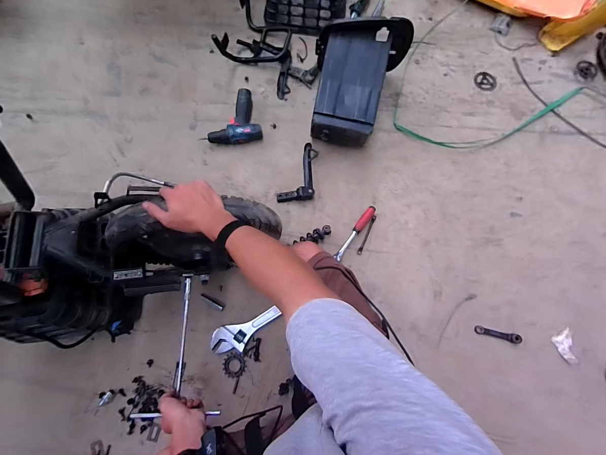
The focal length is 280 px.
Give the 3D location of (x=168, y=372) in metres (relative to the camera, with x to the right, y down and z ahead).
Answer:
(-0.367, 0.396, 0.775)

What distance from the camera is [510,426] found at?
0.761m

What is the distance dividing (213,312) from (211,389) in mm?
200

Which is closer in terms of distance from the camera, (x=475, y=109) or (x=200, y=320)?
(x=200, y=320)

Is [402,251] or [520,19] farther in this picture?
[520,19]

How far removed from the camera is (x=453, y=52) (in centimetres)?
111.0

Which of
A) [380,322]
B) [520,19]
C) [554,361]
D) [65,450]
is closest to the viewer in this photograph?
[380,322]

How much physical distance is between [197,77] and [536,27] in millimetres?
1341

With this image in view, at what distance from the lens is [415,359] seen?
0.801 metres

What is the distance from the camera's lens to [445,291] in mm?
857

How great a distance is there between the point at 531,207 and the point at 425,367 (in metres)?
0.628

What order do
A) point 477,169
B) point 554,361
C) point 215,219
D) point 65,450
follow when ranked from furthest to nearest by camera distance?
point 477,169 → point 554,361 → point 65,450 → point 215,219

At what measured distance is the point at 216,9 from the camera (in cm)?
111.2

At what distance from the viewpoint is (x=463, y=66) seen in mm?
1094

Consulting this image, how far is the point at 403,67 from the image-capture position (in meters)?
1.072

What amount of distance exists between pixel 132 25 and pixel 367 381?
1425 millimetres

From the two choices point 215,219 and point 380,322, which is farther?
point 380,322

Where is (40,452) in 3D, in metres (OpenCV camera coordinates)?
(-0.661, 0.566, 0.715)

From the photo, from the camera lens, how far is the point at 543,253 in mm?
901

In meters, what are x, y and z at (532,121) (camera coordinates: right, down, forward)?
(0.830, -0.382, 1.026)

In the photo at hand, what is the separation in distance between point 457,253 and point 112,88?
1292mm

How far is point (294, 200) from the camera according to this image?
93.0cm

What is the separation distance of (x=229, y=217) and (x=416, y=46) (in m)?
1.072
